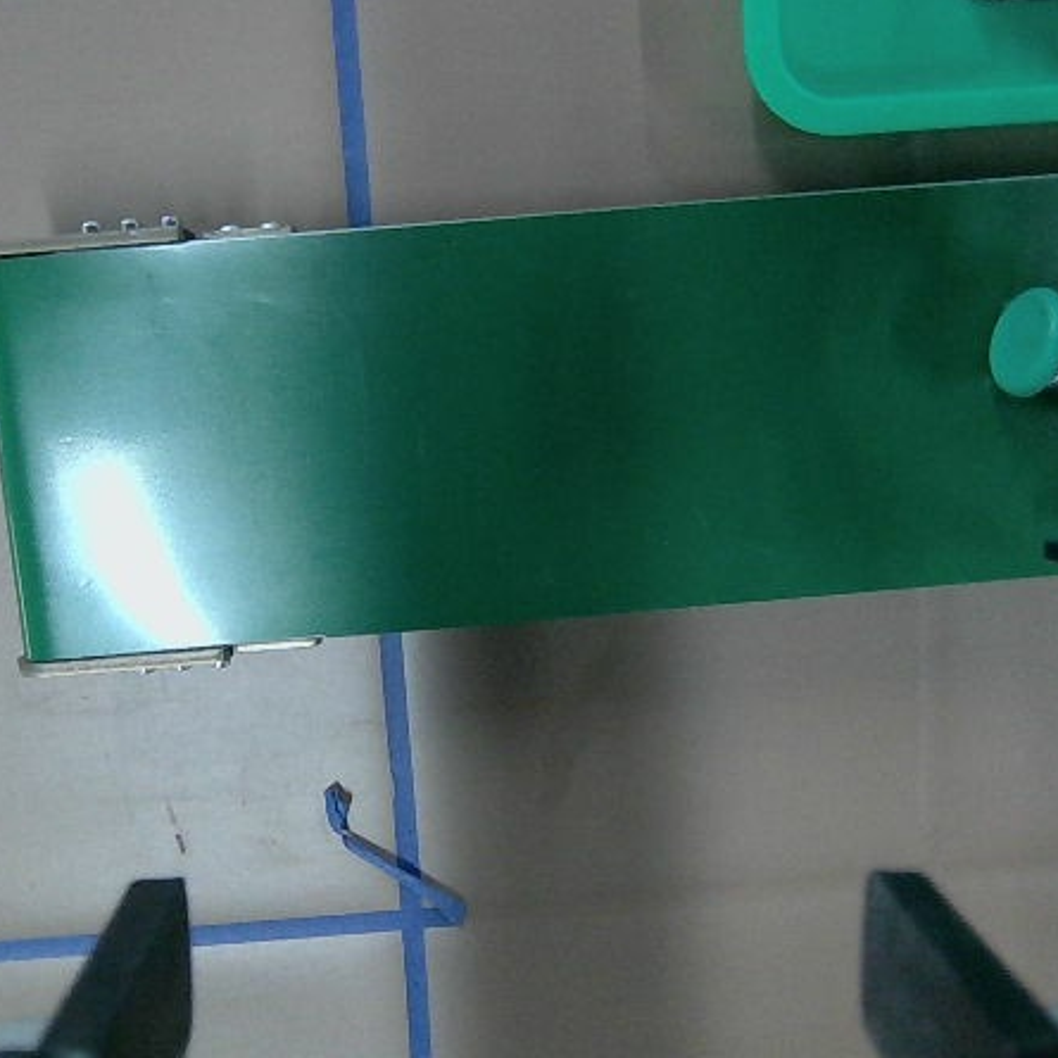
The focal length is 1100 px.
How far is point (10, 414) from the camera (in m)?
0.403
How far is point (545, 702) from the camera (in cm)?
49.5
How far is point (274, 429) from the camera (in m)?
0.404
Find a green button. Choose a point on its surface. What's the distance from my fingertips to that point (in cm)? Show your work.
Where the fingertips would meet: at (531, 886), depth ≈ 16.0 cm
Green button: at (1035, 331), depth ≈ 38.4 cm
Ahead = object depth - fingertip depth = 38.4 - 16.0 = 22.4 cm
Right of the fingertips ≈ 19.3 cm
Down from the fingertips ≈ -11.3 cm
Distance = √(ahead² + right² + down²) = √(22.4² + 19.3² + (-11.3)²) = 31.7 cm
